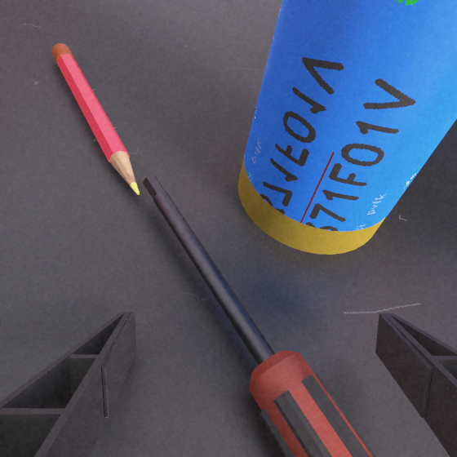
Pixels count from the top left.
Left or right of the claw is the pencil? Left.
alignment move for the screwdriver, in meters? Right by 0.005 metres / down by 0.005 metres.
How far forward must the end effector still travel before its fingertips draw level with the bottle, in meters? About 0.005 metres.
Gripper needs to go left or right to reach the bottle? Right.
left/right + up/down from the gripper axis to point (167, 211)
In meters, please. Left by 0.030 metres / up by 0.031 metres.
